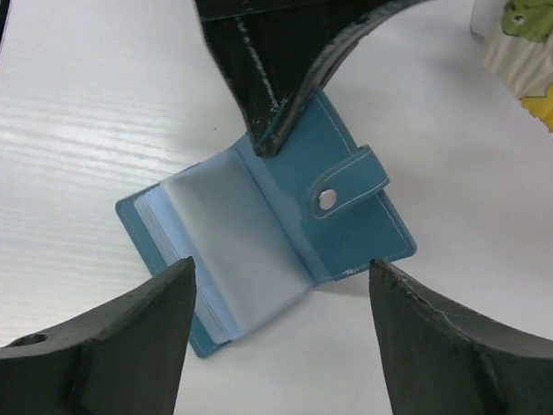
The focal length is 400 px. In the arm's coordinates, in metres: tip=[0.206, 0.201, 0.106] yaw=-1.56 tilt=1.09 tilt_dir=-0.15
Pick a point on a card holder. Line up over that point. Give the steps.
Card holder: at (283, 221)
Spot straight below the gripper: (240, 273)
Offset right in the picture ≈ 0.026 m
Offset up in the picture ≈ 0.032 m
Picture right, in the arm's axes = (cos(yaw), sin(yaw)) = (cos(-1.56), sin(-1.56)) = (0.011, -1.000)
Picture up, in the arm's axes = (-sin(yaw), cos(yaw)) = (1.000, 0.011)
Move = offset right × picture right + offset up × picture up = 0.026 × (0.011, -1.000) + 0.032 × (1.000, 0.011) = (0.032, -0.026) m
Goal = tip + move = (0.206, 0.201) + (0.032, -0.026) = (0.238, 0.175) m
Distance to move = √(0.032² + (-0.026)²) = 0.041 m
Already lined up (within 0.02 m)? 0.041 ≥ 0.02, so no
